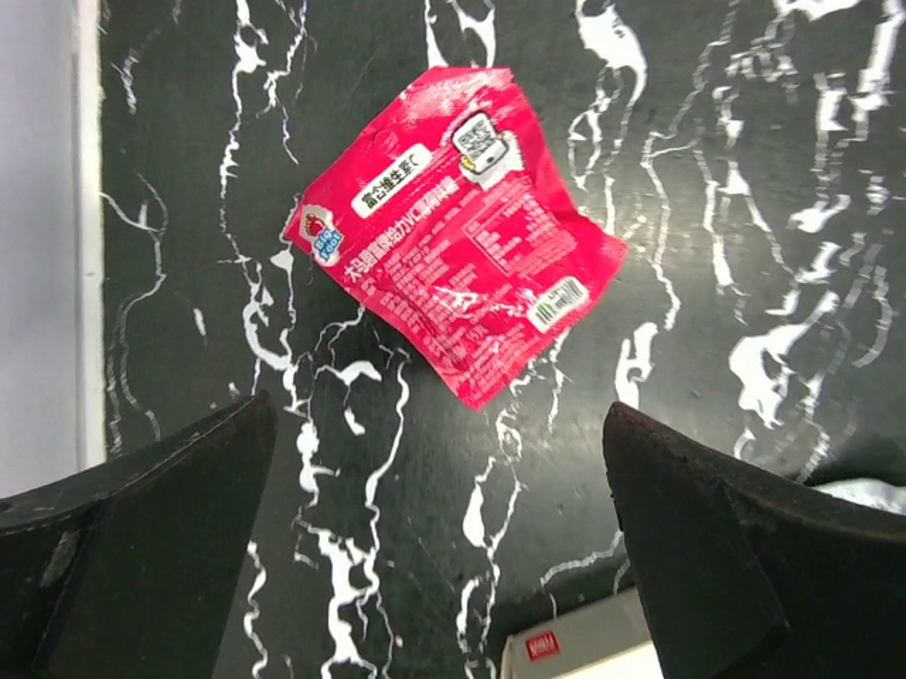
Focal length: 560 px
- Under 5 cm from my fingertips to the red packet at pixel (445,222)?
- nope
